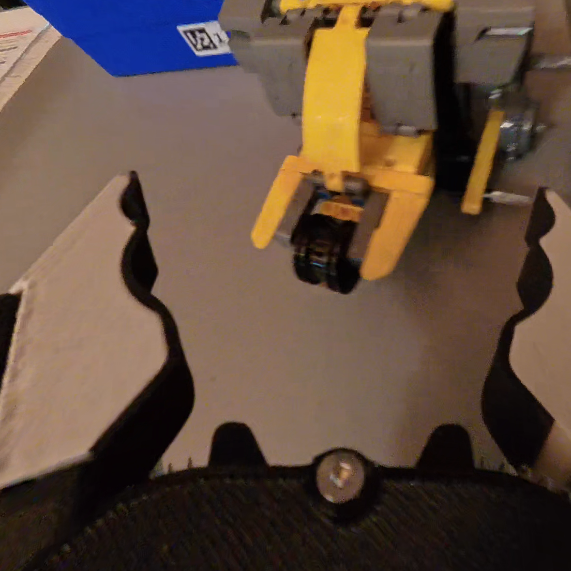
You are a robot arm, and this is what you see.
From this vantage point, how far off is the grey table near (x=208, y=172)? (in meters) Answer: 0.309
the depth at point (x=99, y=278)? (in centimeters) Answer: 9.5
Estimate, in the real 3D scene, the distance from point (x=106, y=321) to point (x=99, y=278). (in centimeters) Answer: 1.3
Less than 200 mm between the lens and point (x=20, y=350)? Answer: yes
